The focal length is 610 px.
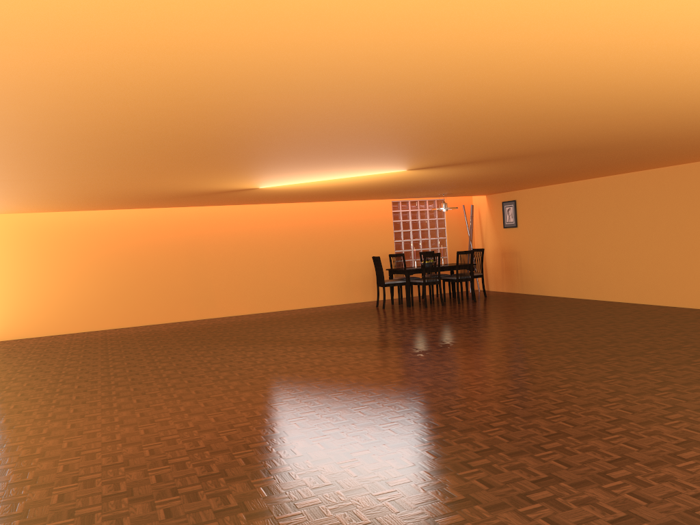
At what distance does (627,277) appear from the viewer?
8069mm

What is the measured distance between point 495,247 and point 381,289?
2.16 meters

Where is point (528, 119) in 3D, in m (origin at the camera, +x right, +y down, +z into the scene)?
(1.06, -0.85, 3.58)

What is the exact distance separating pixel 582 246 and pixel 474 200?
2.79 m

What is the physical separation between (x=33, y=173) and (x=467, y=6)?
3.82 metres

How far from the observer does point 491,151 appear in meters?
4.91

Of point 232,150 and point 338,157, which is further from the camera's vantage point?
point 338,157

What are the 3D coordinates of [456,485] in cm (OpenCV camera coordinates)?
(45, 95, 257)

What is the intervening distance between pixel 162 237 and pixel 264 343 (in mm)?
3367

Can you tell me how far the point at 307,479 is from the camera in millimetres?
2749

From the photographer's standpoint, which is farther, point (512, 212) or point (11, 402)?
point (512, 212)

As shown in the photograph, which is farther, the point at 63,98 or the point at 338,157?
the point at 338,157

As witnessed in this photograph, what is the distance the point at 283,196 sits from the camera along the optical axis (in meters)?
8.10

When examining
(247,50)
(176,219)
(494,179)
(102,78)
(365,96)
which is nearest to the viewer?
(247,50)

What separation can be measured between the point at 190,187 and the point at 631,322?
4.84 metres

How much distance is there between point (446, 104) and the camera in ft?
9.91

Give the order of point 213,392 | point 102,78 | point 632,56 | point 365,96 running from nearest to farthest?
point 102,78, point 632,56, point 365,96, point 213,392

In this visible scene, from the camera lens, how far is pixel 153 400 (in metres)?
4.40

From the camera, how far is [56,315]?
28.2 ft

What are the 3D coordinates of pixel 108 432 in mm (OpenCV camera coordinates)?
(-1470, 1033, 3688)

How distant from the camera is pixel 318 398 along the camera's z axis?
4157 millimetres

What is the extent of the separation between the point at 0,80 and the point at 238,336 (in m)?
5.39

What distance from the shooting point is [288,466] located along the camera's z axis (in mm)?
2924
